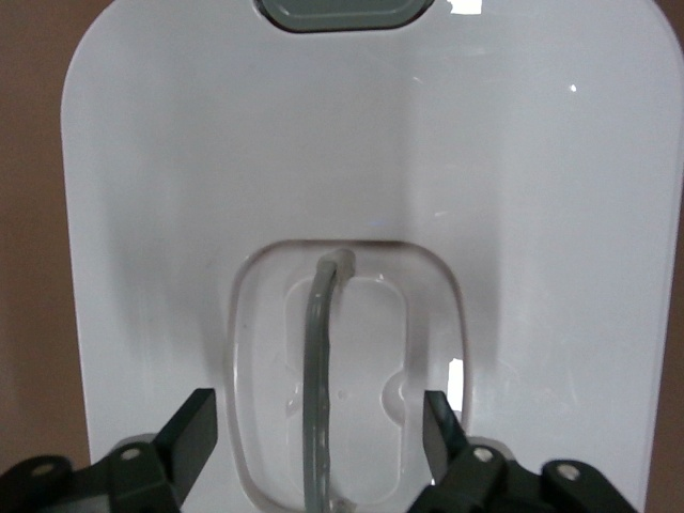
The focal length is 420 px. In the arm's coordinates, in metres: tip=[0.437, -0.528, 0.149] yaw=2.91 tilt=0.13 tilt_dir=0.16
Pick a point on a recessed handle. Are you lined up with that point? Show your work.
Recessed handle: at (317, 353)
Going straight down, the gripper lands at: (319, 417)
Offset right in the image ≈ 0.002 m
Offset up in the image ≈ 0.028 m
Image right, in the arm's axes = (cos(yaw), sin(yaw)) = (cos(2.91), sin(2.91)) = (-0.973, 0.230)
Image up, in the arm's axes = (-sin(yaw), cos(yaw)) = (-0.230, -0.973)
Move = offset right · image right + offset up · image up = 0.002 · (-0.973, 0.230) + 0.028 · (-0.230, -0.973) = (-0.008, -0.027) m
New position = tip + move = (0.437, -0.528) + (-0.008, -0.027) = (0.429, -0.555) m
Distance to move = √((-0.008)² + (-0.027)²) = 0.028 m
Lined up (within 0.02 m)? 0.028 ≥ 0.02, so no
